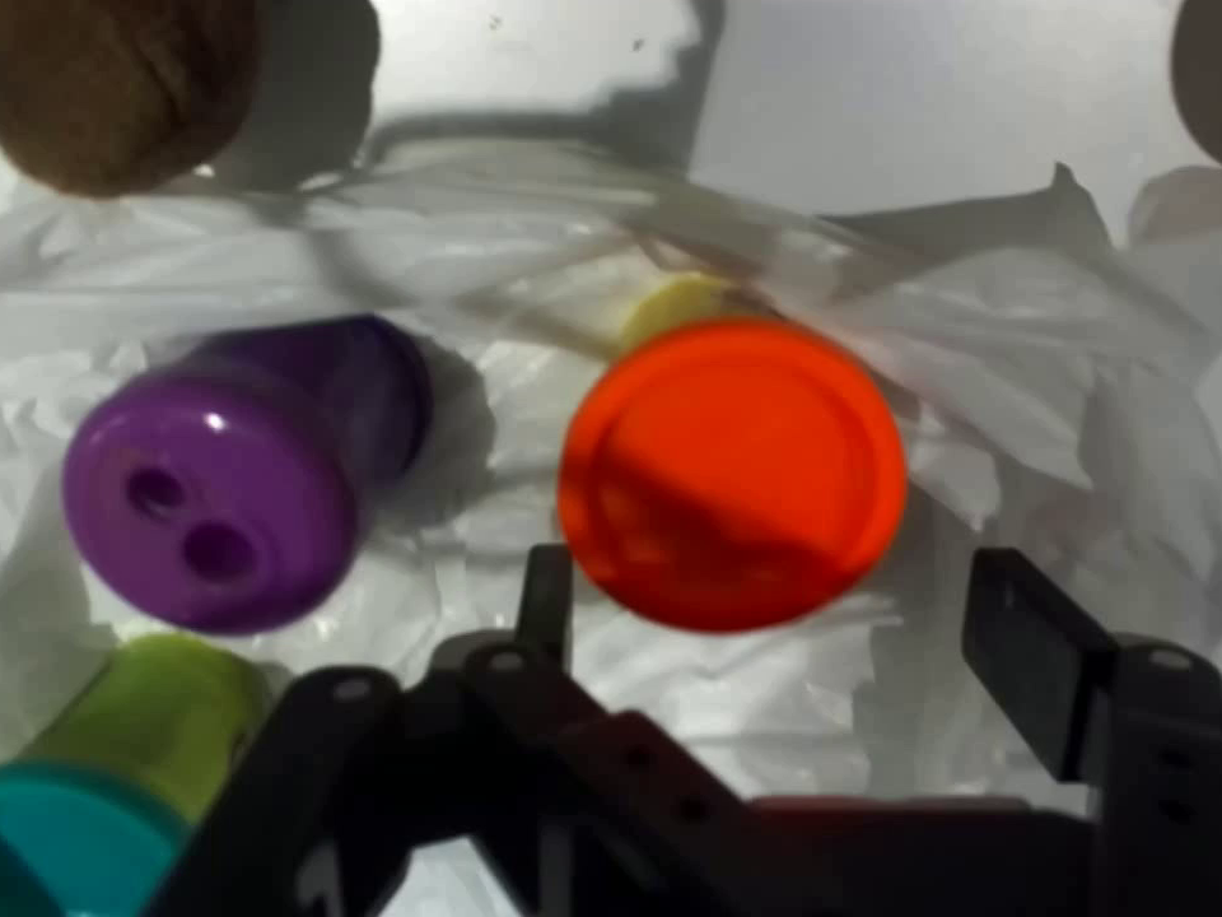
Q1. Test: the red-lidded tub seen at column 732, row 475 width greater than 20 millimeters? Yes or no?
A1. Yes.

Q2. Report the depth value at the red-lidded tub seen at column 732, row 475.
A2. 137 millimeters.

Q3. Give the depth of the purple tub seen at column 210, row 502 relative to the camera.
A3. 139 millimeters.

